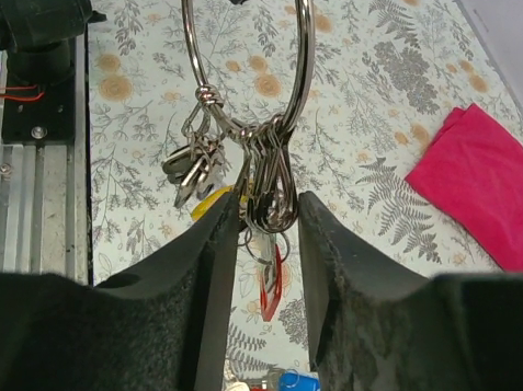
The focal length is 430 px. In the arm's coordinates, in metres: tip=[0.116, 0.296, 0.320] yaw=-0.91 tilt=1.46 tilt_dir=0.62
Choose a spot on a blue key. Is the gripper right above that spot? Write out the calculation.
Blue key: at (295, 384)
Where the gripper would land: (269, 199)
Error right in the picture ≈ 0.113 m
Error up in the picture ≈ -0.034 m
Picture right, in the arm's axes = (cos(yaw), sin(yaw)) = (cos(-0.91), sin(-0.91)) = (0.614, -0.790)
Picture up, in the arm's axes = (-sin(yaw), cos(yaw)) = (0.790, 0.614)
Move = error right · picture right + error up · picture up = 0.113 · (0.614, -0.790) + (-0.034) · (0.790, 0.614) = (0.043, -0.110) m
New position = tip + move = (0.116, 0.296) + (0.043, -0.110) = (0.159, 0.186) m
Length of the move = √(0.043² + (-0.110)²) = 0.118 m
Lined up (within 0.02 m)? 0.118 ≥ 0.02, so no
